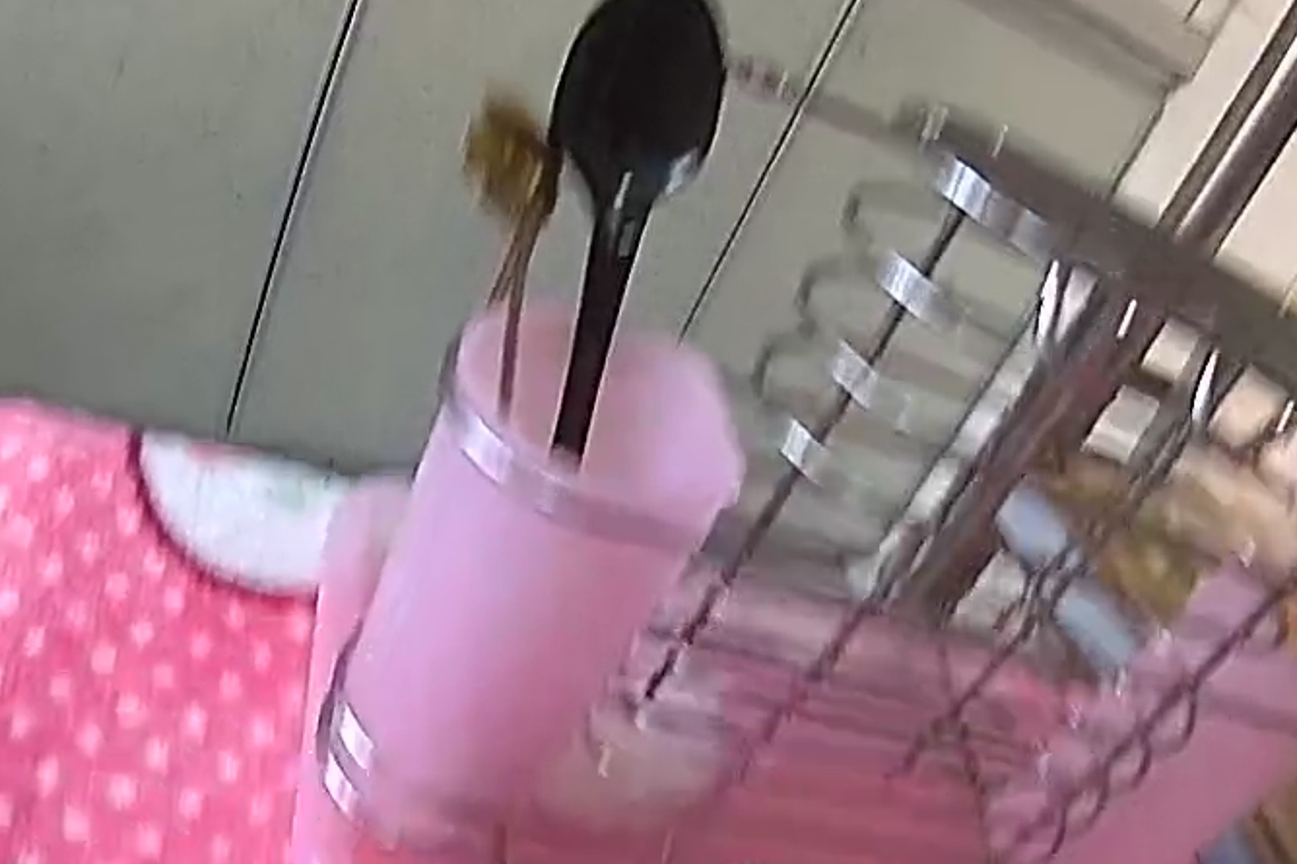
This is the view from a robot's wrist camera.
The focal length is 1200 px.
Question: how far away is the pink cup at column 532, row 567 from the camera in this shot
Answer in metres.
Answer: Approx. 0.229 meters.

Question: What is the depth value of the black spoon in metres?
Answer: Approx. 0.222 meters.

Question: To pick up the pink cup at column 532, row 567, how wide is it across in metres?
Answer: Approx. 0.054 meters.

